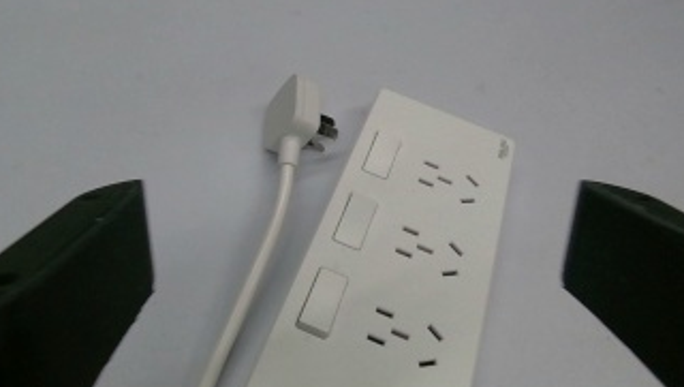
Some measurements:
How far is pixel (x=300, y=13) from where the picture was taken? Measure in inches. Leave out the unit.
12.7

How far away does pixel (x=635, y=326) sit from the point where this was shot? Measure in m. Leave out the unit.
0.082

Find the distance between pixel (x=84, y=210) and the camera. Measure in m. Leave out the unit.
0.080

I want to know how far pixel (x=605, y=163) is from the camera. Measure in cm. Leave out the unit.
30.1

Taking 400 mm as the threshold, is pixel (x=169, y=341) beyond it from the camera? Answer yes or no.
no

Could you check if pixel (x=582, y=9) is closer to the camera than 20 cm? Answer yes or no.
no

